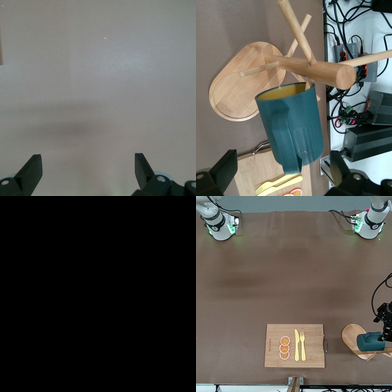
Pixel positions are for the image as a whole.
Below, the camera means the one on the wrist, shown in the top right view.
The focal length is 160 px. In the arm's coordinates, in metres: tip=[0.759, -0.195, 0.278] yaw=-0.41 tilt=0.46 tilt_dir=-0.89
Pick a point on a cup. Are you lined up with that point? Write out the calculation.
Cup: pixel (290, 122)
Going straight down, the gripper lands at: (280, 153)
Offset right in the image ≈ 0.016 m
Offset up in the image ≈ 0.030 m
Image right, in the arm's axes = (cos(yaw), sin(yaw)) = (cos(-0.41), sin(-0.41)) = (0.917, -0.399)
Image up, in the arm's axes = (-sin(yaw), cos(yaw)) = (0.399, 0.917)
Move = offset right × image right + offset up × image up = 0.016 × (0.917, -0.399) + 0.030 × (0.399, 0.917) = (0.027, 0.021) m
New position = tip + move = (0.759, -0.195) + (0.027, 0.021) = (0.786, -0.174) m
Length of the move = √(0.027² + 0.021²) = 0.034 m
Lined up (within 0.02 m)? 0.034 ≥ 0.02, so no
